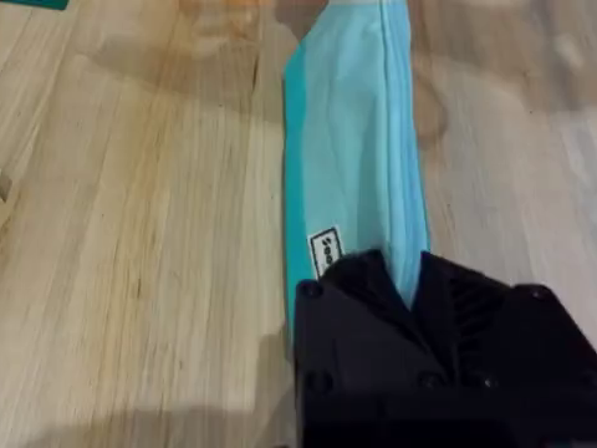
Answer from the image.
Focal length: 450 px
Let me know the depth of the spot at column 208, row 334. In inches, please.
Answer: The depth is 9.8 inches.
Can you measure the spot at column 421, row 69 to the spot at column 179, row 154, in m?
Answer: Best guess: 0.196 metres.
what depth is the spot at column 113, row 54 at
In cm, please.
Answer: The depth is 32.7 centimetres.
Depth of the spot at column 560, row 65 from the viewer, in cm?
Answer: 36.8 centimetres or so.
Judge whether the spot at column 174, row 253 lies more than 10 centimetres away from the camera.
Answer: Yes.
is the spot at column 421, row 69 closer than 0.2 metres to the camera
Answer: No.
